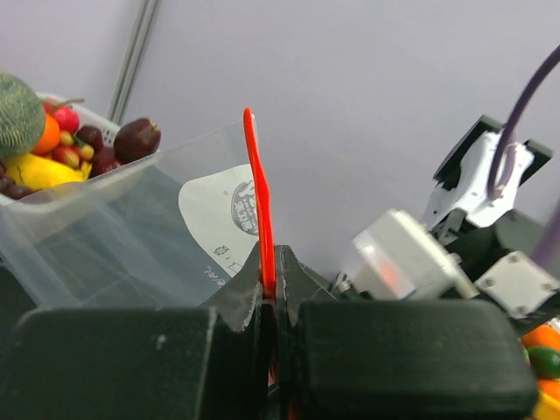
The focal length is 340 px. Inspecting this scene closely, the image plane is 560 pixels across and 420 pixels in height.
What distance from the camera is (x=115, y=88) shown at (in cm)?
87.4

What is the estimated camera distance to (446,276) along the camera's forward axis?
0.130 meters

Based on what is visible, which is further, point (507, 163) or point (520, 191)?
point (520, 191)

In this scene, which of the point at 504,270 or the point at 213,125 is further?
the point at 213,125

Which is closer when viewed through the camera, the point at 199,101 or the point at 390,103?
the point at 390,103

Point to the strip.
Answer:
[255,175]

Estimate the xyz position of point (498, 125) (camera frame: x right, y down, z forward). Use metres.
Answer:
(0.263, -0.105, 0.411)

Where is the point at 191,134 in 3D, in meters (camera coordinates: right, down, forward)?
(-0.226, -0.196, 0.865)

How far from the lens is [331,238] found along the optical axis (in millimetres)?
827

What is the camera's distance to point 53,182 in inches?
20.22

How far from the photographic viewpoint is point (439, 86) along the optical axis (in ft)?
2.224

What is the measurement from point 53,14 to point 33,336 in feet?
2.702

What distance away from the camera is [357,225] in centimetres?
80.0

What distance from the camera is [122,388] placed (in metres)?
0.031

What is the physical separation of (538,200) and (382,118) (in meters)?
0.349

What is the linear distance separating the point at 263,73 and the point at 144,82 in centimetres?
32.2

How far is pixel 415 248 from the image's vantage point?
13.8 cm

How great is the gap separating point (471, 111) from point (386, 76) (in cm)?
18.1
